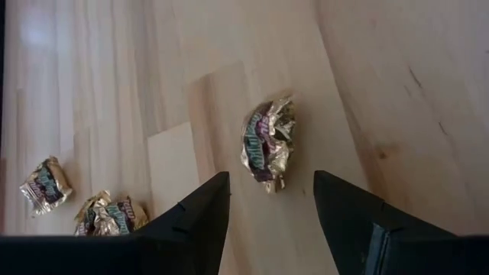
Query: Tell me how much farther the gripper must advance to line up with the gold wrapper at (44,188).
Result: 8.7 cm
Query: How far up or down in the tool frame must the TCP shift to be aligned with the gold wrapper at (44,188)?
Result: down: 5.6 cm
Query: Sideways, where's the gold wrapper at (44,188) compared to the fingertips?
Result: left: 18.4 cm
